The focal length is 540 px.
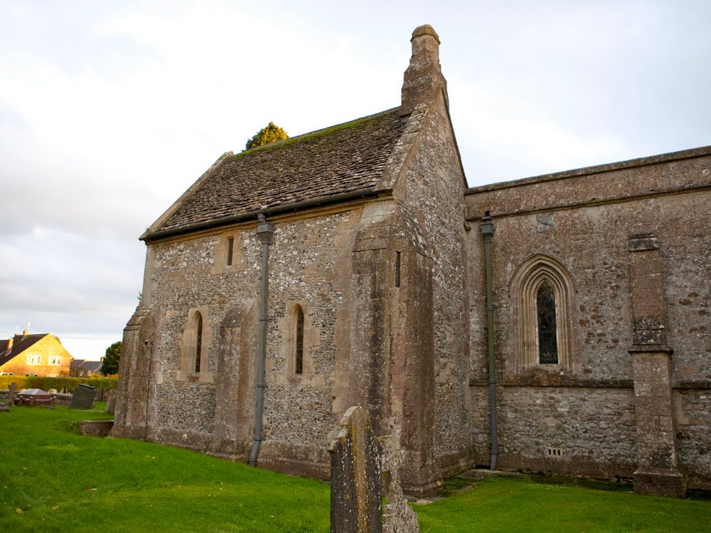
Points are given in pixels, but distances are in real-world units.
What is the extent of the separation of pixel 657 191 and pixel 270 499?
1222 centimetres

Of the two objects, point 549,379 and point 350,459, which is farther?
point 549,379

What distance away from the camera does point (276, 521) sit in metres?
8.89

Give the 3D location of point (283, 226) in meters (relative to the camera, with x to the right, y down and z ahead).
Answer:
(-2.01, -1.12, 15.15)

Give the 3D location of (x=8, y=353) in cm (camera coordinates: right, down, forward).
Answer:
(-4200, 1056, 6596)

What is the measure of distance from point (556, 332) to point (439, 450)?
4793mm

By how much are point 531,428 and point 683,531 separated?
5.92m

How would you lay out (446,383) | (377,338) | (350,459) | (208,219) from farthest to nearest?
(208,219)
(446,383)
(377,338)
(350,459)

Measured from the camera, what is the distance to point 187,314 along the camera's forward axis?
55.7 feet

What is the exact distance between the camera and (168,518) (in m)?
8.65

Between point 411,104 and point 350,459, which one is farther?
point 411,104

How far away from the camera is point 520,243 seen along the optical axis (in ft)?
52.3

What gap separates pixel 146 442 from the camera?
1665 cm

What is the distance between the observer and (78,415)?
21.2 meters

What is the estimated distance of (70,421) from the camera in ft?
58.3

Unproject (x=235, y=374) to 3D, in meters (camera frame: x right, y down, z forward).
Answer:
(-3.24, 2.90, 14.57)

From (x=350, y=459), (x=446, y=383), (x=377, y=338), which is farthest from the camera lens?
(x=446, y=383)

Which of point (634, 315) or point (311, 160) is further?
point (311, 160)

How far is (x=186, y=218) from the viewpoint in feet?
59.4

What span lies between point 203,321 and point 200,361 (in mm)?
1198

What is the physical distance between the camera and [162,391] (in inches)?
669

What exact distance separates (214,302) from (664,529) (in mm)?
12453

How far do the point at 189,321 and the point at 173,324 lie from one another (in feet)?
2.41
